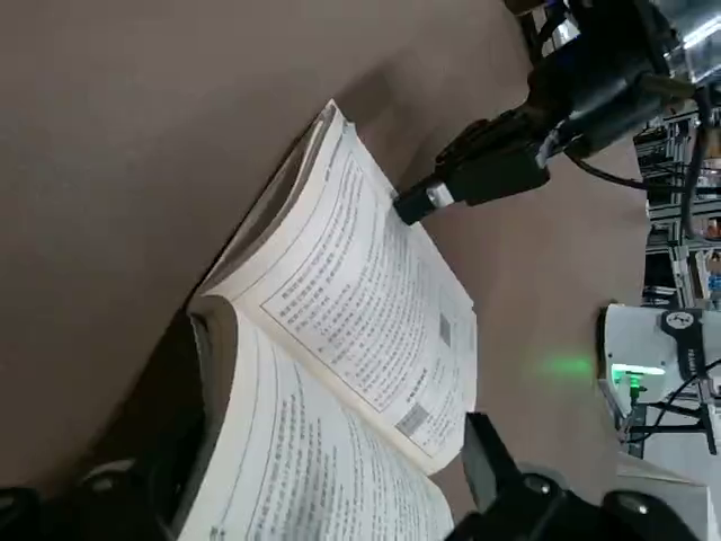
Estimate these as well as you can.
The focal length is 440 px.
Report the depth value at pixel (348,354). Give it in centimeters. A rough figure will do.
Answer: 25 centimeters
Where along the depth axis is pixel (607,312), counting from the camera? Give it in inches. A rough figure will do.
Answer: 31 inches
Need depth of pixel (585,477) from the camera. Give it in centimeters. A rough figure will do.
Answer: 66 centimeters
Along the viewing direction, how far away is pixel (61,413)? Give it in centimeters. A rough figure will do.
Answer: 17 centimeters
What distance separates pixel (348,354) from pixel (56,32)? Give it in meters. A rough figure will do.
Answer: 0.20 meters
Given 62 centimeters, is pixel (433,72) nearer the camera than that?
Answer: yep
